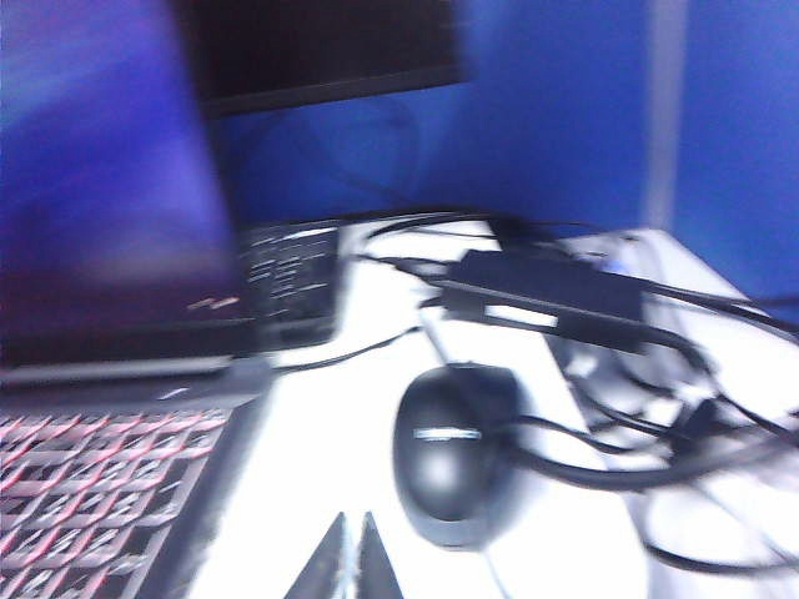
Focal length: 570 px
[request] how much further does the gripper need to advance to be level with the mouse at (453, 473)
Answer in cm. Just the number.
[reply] 9.2
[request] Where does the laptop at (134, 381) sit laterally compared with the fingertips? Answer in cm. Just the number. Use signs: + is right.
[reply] -14.6
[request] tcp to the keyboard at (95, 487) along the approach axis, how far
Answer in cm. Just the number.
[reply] 10.2
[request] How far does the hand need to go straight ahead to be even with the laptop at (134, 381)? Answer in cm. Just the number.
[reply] 18.1
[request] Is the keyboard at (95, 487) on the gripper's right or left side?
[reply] left
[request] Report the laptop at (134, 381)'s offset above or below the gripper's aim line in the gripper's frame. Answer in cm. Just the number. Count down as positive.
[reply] +12.4
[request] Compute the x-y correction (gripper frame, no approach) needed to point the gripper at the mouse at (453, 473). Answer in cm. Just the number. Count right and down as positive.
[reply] [+2.5, +9.3]
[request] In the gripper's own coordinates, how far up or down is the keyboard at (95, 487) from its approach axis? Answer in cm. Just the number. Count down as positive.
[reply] +11.6
